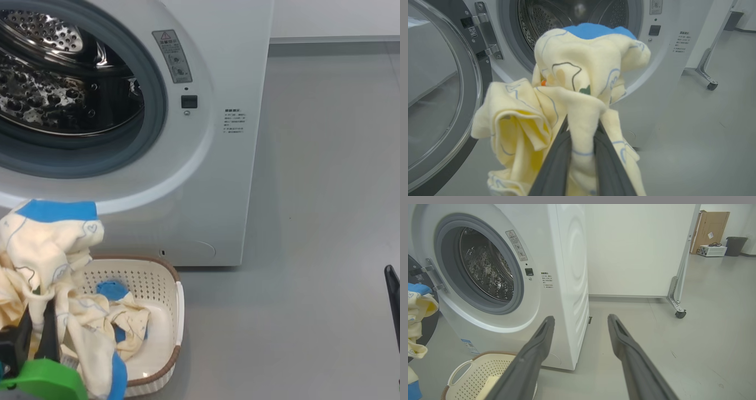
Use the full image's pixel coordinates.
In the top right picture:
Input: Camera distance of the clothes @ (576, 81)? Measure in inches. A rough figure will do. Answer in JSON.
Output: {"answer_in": 4}
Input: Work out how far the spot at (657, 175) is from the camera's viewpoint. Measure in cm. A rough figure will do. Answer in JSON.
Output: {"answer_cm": 52}
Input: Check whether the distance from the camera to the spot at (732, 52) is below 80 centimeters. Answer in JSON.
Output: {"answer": false}
